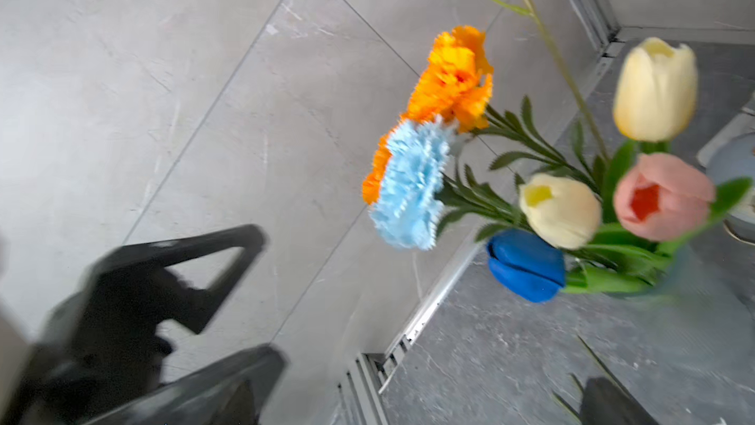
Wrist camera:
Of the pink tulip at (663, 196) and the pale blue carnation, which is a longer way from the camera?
the pale blue carnation
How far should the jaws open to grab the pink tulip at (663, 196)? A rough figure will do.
4 centimetres
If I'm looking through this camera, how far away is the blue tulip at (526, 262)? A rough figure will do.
18 centimetres
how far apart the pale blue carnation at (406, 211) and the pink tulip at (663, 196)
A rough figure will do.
11 centimetres
